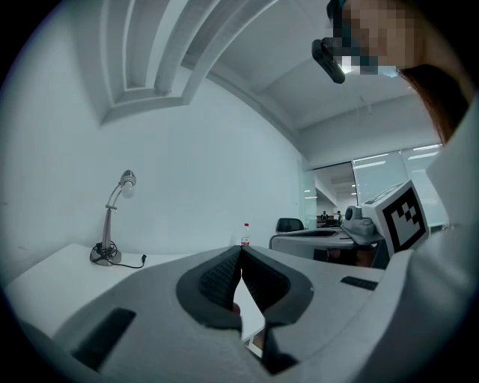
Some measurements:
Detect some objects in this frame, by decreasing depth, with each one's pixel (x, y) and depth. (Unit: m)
black office chair: [284, 224]; 1.301 m
plastic bottle with red cap: [245, 236]; 0.804 m

